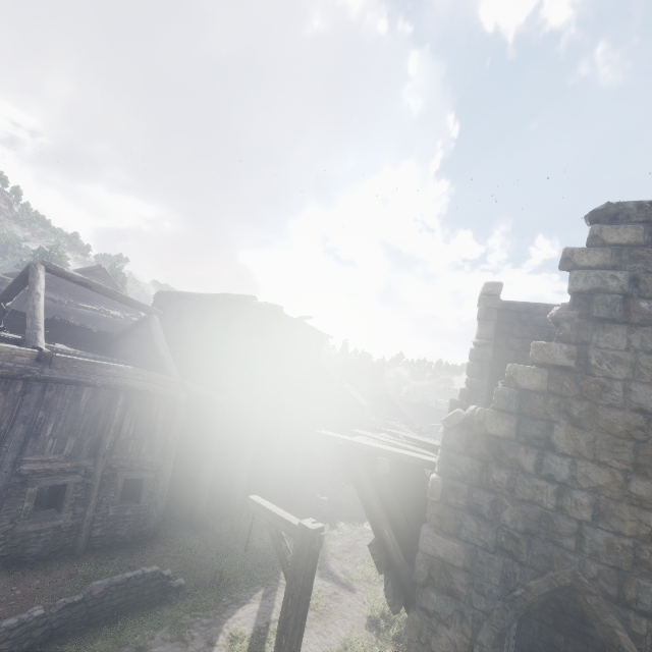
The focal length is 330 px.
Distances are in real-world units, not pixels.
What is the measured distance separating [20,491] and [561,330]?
1384 cm

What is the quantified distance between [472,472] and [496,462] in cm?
41

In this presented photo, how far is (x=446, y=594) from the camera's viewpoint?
502 cm

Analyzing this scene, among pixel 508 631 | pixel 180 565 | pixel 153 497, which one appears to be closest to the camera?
pixel 508 631

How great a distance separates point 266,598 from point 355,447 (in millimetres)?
7670

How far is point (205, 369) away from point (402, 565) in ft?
44.5

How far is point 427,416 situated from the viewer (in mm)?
70438

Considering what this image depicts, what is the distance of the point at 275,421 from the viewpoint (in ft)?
70.2

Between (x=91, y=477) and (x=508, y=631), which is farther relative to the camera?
(x=91, y=477)

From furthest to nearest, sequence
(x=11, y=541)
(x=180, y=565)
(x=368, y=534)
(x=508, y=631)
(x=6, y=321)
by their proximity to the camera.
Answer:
(x=368, y=534) → (x=6, y=321) → (x=180, y=565) → (x=11, y=541) → (x=508, y=631)

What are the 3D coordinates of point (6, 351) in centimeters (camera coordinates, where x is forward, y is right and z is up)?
(891, -873, -71)

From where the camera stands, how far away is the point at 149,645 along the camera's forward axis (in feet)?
25.0

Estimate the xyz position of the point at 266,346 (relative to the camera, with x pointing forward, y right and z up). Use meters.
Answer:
(17.69, -3.23, -1.13)

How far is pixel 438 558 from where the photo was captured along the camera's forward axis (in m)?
5.16

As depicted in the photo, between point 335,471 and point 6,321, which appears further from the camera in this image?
point 6,321

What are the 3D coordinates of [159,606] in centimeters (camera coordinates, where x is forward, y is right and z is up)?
(912, -466, -786)

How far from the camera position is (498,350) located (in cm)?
1051

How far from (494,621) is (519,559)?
926 mm

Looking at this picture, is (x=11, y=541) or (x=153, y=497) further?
(x=153, y=497)

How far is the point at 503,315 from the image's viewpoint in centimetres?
1070

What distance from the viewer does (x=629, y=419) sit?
458 cm

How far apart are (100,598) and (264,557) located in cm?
640

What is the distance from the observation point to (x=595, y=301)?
5016mm
